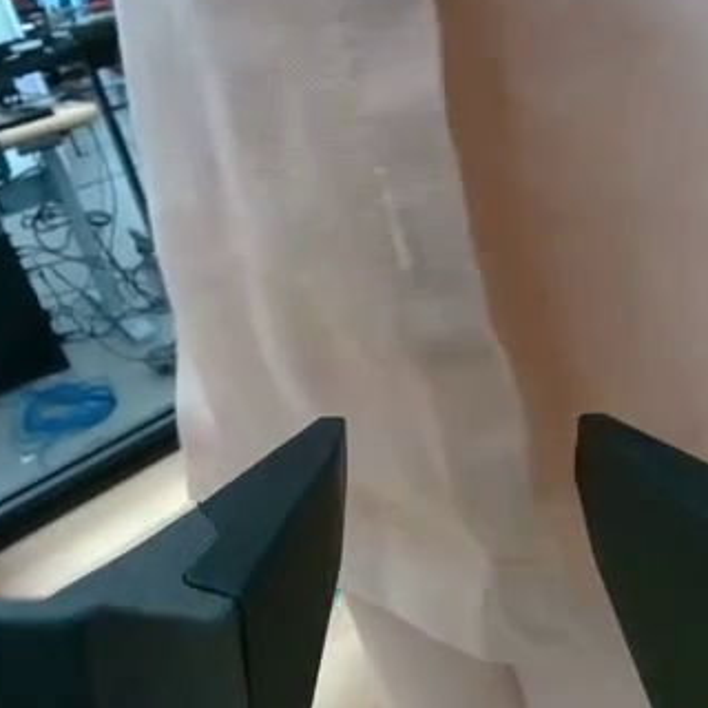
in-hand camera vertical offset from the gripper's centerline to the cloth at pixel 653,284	2.3 cm up
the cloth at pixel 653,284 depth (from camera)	11.2 cm
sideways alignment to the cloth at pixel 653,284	3.0 cm to the right
